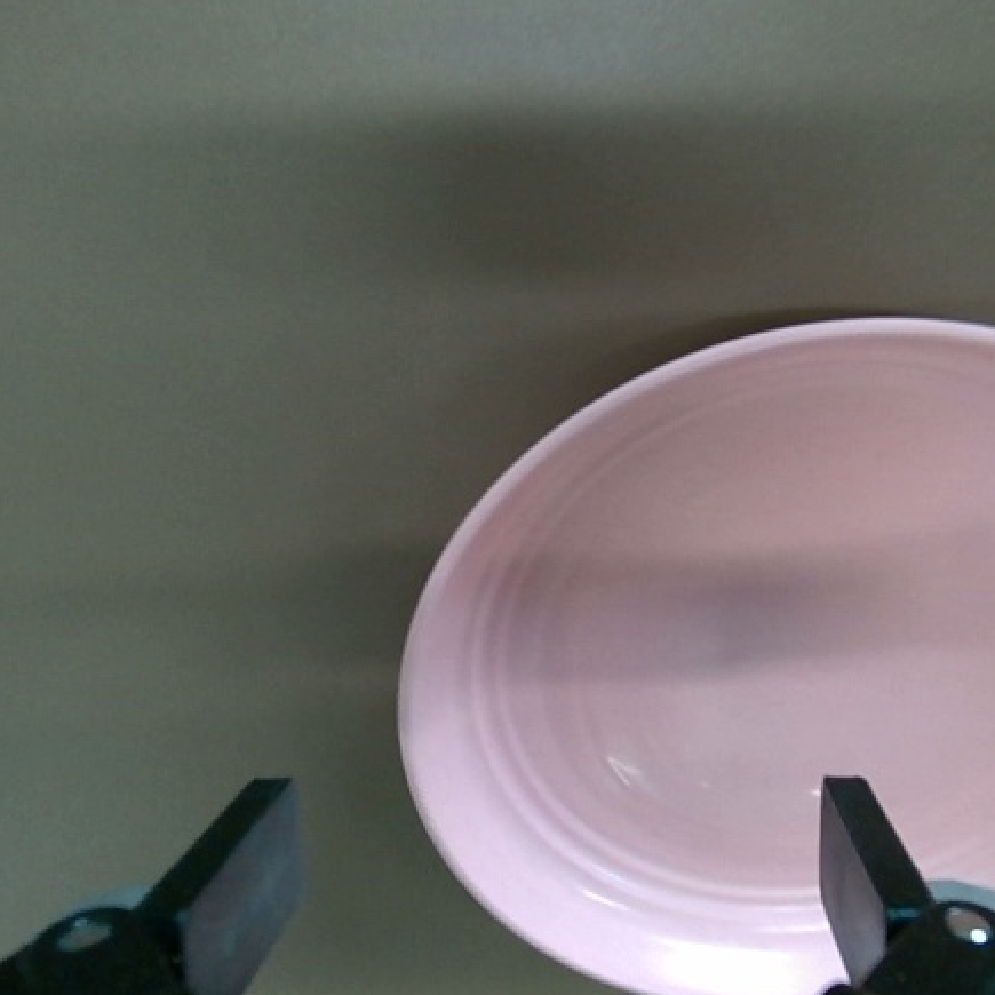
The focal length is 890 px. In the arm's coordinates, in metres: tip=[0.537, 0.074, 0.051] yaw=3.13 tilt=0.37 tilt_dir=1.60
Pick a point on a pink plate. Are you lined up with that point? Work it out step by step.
Pink plate: at (840, 634)
Where the gripper would land: (569, 629)
Offset right in the image ≈ 0.066 m
Offset up in the image ≈ -0.005 m
Image right, in the arm's axes = (cos(yaw), sin(yaw)) = (cos(3.13), sin(3.13)) = (-1.000, 0.012)
Image up, in the arm's axes = (-sin(yaw), cos(yaw)) = (-0.012, -1.000)
Move = offset right · image right + offset up · image up = 0.066 · (-1.000, 0.012) + (-0.005) · (-0.012, -1.000) = (-0.066, 0.006) m
Target = tip + move = (0.537, 0.074) + (-0.066, 0.006) = (0.471, 0.080) m
Distance to move = √((-0.066)² + 0.006²) = 0.066 m
Lined up (within 0.02 m)? 0.066 ≥ 0.02, so no
